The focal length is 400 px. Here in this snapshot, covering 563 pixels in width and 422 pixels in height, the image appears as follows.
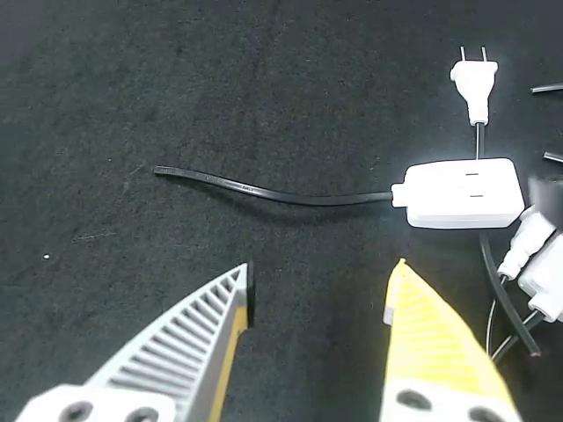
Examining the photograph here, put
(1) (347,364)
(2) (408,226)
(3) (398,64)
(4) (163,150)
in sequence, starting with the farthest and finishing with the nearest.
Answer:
1. (3) (398,64)
2. (4) (163,150)
3. (2) (408,226)
4. (1) (347,364)

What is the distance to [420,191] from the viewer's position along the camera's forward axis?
193 mm

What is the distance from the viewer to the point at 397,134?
228mm

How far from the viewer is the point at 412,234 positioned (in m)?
0.204

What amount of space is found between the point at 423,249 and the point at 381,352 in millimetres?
55

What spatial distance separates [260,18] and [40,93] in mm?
146

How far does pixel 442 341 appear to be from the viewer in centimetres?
10.0

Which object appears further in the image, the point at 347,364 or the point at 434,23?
the point at 434,23

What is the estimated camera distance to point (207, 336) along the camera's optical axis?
0.323ft

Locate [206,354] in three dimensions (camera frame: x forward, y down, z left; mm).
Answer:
(93, 34, 15)

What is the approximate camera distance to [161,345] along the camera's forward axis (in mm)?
94

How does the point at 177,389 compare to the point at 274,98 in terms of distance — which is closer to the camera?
the point at 177,389

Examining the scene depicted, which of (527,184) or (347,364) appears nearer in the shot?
(347,364)

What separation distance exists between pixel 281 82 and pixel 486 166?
12.3 centimetres

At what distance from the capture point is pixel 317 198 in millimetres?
211

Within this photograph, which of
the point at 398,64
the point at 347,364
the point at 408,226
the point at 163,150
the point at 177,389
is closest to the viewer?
the point at 177,389

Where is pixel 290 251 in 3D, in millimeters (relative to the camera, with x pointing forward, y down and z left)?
(202, 23, -9)

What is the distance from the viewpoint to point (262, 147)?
227 millimetres

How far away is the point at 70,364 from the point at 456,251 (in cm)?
19.1

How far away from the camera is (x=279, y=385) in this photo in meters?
0.178

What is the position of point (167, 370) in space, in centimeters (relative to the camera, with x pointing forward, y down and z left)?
(8.7, 3.6, 2.3)

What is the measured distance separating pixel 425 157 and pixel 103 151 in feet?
0.591

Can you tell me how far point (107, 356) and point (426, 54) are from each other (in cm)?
24.6
